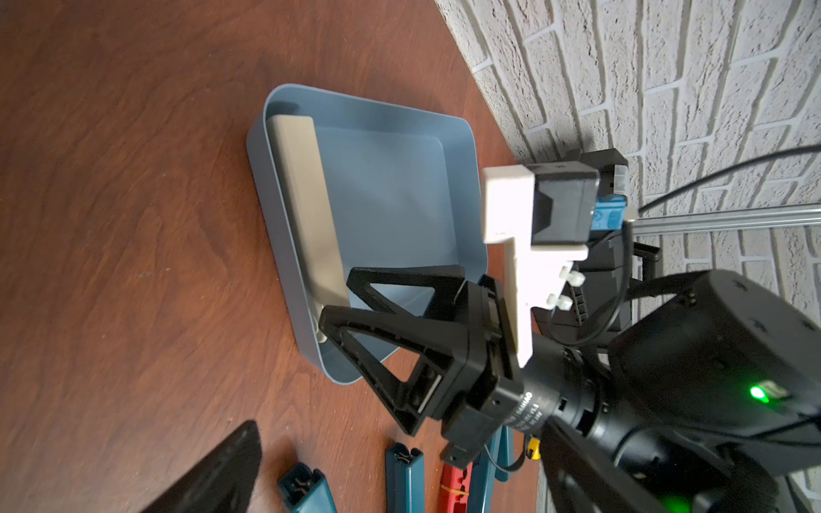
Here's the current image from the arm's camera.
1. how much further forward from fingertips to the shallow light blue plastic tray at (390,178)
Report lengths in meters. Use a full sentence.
Along the gripper's pointing direction, the shallow light blue plastic tray at (390,178) lies ahead of the fingertips by 0.243 meters.
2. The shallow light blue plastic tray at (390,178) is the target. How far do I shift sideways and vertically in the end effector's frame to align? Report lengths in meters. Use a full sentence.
The sideways and vertical offset from the gripper's axis to the shallow light blue plastic tray at (390,178) is 0.015 meters left and 0.027 meters up.
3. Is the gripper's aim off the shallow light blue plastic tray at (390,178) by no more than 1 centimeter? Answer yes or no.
no
